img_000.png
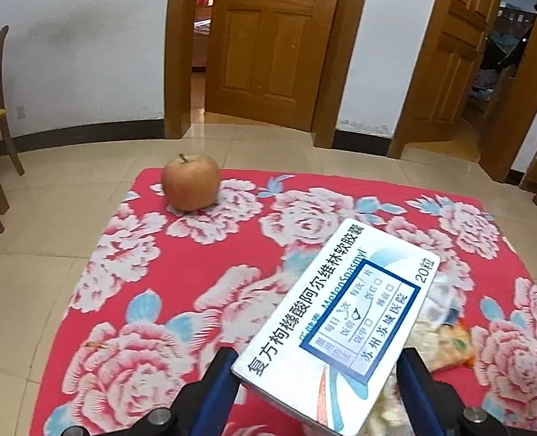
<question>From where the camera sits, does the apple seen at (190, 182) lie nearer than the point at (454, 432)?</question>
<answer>nope</answer>
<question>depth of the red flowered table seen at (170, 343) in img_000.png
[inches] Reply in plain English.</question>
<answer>Approximately 9.3 inches.</answer>
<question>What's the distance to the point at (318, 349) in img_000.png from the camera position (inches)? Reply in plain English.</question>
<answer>Its depth is about 4.0 inches.</answer>
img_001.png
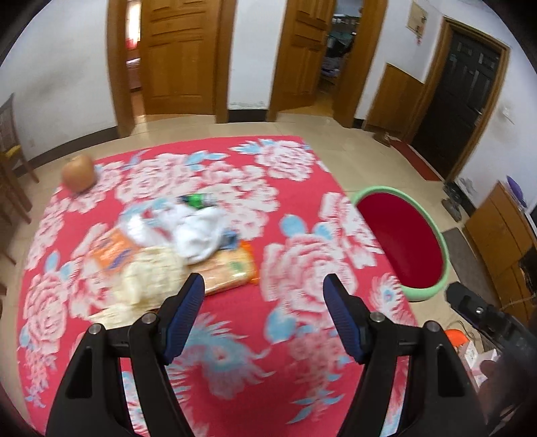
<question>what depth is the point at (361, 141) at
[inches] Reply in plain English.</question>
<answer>Roughly 70.7 inches from the viewpoint.</answer>
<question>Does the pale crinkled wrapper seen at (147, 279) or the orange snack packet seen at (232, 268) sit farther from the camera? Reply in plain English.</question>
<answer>My answer is the orange snack packet.</answer>
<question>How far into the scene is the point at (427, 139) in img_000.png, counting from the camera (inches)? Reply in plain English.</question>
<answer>Around 86.8 inches.</answer>
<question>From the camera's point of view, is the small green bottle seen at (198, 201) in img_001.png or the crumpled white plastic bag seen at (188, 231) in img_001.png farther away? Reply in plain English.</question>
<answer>The small green bottle is deeper.</answer>
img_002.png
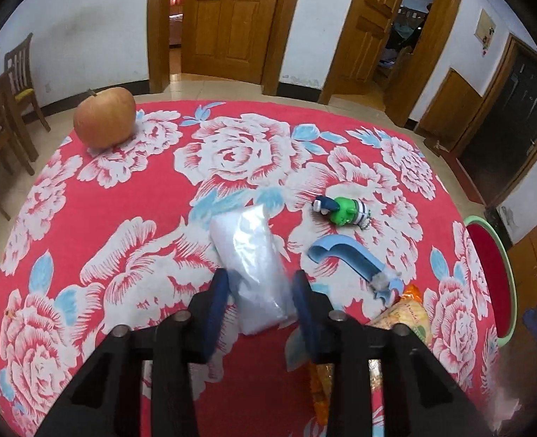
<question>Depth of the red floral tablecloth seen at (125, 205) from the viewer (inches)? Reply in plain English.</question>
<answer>5.6 inches.</answer>
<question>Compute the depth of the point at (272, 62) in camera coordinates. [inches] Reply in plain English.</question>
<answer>49.8 inches from the camera.</answer>
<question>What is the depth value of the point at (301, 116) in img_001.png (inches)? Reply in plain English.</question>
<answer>Around 76.9 inches.</answer>
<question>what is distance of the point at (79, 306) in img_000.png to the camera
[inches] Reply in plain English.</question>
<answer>Approximately 10.0 inches.</answer>
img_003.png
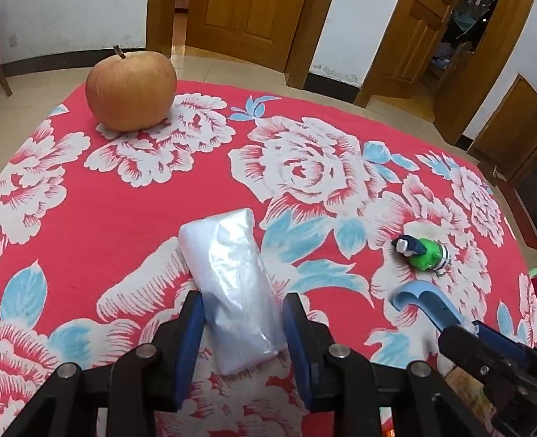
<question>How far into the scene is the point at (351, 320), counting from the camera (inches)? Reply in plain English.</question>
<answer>It's about 5.4 inches away.</answer>
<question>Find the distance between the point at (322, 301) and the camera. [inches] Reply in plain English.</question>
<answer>5.6 inches.</answer>
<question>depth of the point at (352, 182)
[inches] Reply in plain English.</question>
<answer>The point at (352, 182) sits about 8.3 inches away.</answer>
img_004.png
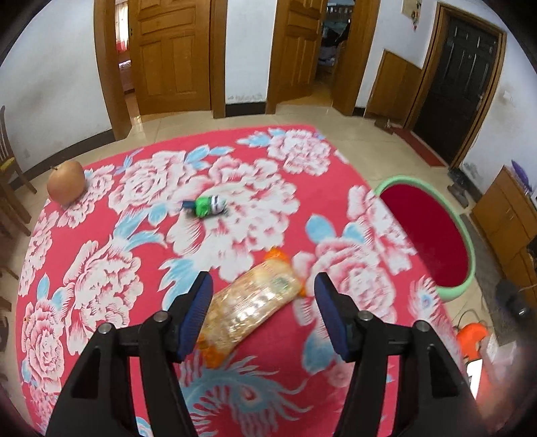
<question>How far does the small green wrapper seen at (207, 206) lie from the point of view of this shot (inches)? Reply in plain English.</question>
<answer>Looks like 8.0 inches.</answer>
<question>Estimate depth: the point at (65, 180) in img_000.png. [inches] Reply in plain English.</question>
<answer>About 57.8 inches.</answer>
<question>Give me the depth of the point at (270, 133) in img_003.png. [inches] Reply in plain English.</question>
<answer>Its depth is about 8.9 inches.</answer>
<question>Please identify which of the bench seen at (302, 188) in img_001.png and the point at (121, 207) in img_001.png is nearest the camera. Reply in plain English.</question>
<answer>Closer: the point at (121, 207) in img_001.png</answer>
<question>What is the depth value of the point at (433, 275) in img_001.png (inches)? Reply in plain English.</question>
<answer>About 11.6 inches.</answer>
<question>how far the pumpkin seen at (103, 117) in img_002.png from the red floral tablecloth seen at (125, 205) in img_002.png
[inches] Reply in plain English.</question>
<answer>About 3.6 inches apart.</answer>
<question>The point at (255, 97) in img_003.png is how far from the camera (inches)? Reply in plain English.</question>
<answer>It's 10.3 inches away.</answer>
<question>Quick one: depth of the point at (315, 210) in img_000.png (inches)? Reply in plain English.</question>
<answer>It's about 15.5 inches away.</answer>
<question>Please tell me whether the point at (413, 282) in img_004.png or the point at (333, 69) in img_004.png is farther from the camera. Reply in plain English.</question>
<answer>The point at (333, 69) in img_004.png is further.</answer>
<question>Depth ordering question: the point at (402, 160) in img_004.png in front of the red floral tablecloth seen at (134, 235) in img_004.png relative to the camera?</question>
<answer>nope</answer>
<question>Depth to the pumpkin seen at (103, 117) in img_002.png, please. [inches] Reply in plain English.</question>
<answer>Looks like 5.5 inches.</answer>
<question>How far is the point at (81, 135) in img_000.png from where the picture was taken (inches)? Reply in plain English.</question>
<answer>The camera is 69.7 inches from the point at (81, 135) in img_000.png.</answer>
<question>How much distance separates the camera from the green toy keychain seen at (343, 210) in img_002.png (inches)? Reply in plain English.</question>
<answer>The green toy keychain seen at (343, 210) in img_002.png sits about 6.0 inches away.</answer>
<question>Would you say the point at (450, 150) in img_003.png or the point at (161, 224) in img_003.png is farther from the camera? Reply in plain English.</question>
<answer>That would be the point at (450, 150) in img_003.png.</answer>
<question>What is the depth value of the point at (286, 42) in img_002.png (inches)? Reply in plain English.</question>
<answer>Roughly 44.1 inches from the viewpoint.</answer>
